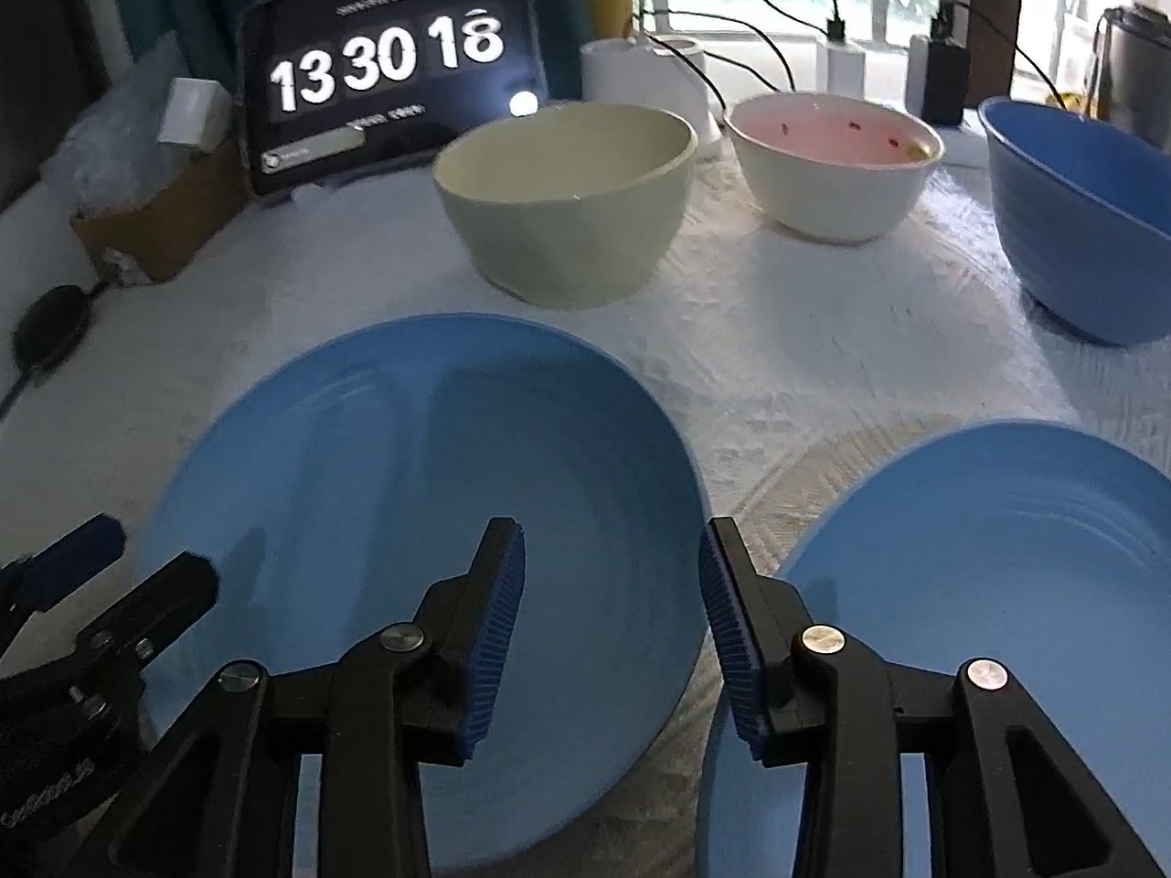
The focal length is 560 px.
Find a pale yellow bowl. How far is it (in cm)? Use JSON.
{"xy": [564, 205], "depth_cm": 19.4}
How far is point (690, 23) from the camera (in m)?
1.65
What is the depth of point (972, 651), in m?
0.12
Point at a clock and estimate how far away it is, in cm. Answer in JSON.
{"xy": [367, 69], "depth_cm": 35.3}
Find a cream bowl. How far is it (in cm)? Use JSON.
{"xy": [834, 167], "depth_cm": 22.3}
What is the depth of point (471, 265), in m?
0.28
